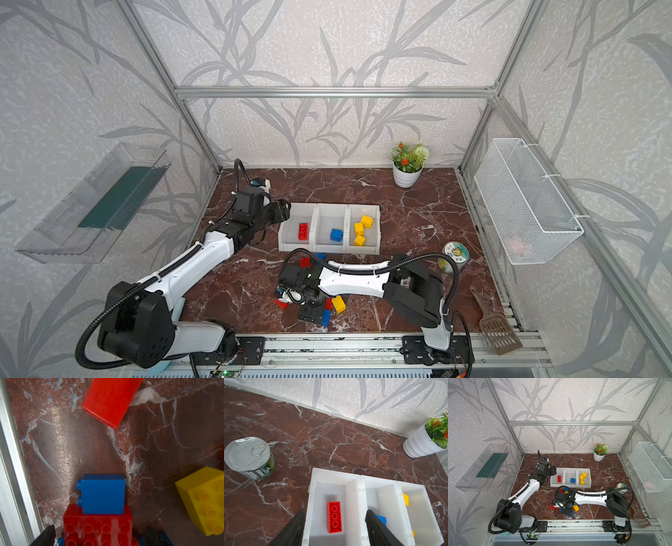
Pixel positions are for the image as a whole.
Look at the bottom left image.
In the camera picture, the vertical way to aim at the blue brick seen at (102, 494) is up.
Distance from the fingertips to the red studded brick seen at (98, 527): 1 centimetre.
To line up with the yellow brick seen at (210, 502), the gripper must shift right.
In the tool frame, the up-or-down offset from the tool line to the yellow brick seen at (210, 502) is 2 centimetres up.
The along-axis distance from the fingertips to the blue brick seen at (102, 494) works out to 2 centimetres.
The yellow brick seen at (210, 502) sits 10 centimetres from the camera.
